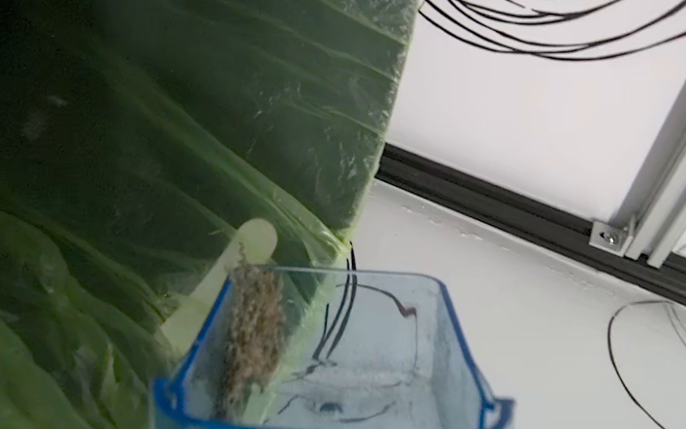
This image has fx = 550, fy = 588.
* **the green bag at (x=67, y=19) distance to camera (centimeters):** 24
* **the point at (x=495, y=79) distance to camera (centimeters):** 49
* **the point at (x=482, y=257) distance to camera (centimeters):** 57
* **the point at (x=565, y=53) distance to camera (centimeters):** 44
